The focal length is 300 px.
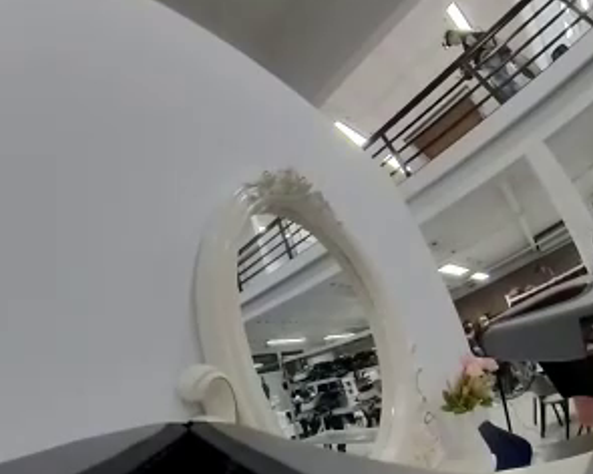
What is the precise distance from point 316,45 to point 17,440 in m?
5.596

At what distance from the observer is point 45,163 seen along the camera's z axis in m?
0.366

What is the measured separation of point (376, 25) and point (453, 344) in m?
4.859

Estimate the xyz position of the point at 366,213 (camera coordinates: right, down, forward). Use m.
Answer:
(0.261, -0.086, 1.182)

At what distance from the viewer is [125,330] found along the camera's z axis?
1.114ft

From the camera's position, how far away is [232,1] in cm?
378.1

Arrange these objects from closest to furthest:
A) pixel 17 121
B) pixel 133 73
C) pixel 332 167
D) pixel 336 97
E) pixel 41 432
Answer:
1. pixel 41 432
2. pixel 17 121
3. pixel 133 73
4. pixel 332 167
5. pixel 336 97

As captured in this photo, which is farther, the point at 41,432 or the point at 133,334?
the point at 133,334

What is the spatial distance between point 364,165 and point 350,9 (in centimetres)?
403.1

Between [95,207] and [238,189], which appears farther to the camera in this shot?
[238,189]

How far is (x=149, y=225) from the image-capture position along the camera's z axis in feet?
1.492

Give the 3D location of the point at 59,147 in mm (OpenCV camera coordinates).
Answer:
(-386, -167, 400)

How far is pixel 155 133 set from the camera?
0.593 metres

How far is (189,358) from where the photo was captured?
387 mm

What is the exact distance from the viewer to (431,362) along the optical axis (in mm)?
943

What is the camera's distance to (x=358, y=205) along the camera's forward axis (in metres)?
1.161

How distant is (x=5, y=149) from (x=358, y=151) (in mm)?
1549

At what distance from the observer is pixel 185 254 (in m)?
0.480

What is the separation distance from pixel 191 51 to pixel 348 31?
14.626ft

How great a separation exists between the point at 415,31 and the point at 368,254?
16.579ft

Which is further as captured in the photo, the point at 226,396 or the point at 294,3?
the point at 294,3

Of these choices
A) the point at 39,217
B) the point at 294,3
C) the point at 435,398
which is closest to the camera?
the point at 39,217

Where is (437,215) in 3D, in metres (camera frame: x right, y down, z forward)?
(1.717, -0.266, 3.834)
